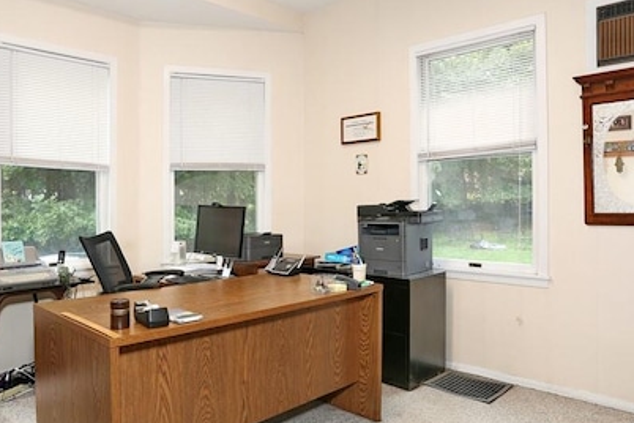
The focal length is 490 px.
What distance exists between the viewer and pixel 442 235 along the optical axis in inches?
154

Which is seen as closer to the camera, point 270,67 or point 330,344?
point 330,344

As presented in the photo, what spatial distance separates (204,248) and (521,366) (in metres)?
2.40

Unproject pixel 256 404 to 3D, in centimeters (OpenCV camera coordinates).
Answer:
(-29, 91, 229)

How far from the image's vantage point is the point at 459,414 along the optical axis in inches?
119

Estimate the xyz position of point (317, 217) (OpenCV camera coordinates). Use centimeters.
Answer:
(-1, 5, 454)

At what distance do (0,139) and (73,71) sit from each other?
78cm

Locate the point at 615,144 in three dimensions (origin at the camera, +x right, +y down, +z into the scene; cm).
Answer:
(176, -40, 312)

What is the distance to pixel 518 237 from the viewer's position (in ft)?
11.7

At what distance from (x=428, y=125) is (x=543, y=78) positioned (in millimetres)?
846

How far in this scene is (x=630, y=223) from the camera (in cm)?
308

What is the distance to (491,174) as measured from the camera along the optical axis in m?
3.68

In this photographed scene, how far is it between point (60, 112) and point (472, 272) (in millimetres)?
3291

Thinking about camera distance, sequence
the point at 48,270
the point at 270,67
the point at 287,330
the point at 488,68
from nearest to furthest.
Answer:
the point at 287,330 → the point at 48,270 → the point at 488,68 → the point at 270,67

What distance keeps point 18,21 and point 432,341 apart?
3721 millimetres

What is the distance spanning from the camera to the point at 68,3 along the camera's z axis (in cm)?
357

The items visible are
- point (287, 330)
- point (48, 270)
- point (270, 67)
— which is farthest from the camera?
point (270, 67)

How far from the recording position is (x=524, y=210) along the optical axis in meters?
3.54

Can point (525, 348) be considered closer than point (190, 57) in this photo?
Yes

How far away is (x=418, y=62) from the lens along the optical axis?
392cm

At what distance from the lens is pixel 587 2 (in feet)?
10.5

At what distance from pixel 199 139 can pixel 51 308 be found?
2.49 meters

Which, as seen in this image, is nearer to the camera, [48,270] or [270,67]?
[48,270]
